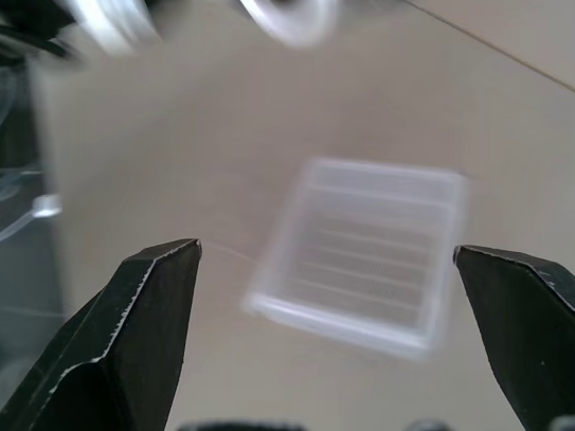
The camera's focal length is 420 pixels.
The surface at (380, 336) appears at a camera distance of 22.7 cm.
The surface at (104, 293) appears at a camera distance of 6.9 cm.
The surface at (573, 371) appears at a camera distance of 6.4 cm.
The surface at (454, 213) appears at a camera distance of 26.6 cm.
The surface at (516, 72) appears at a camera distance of 33.3 cm.
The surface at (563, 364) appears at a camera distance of 6.6 cm.
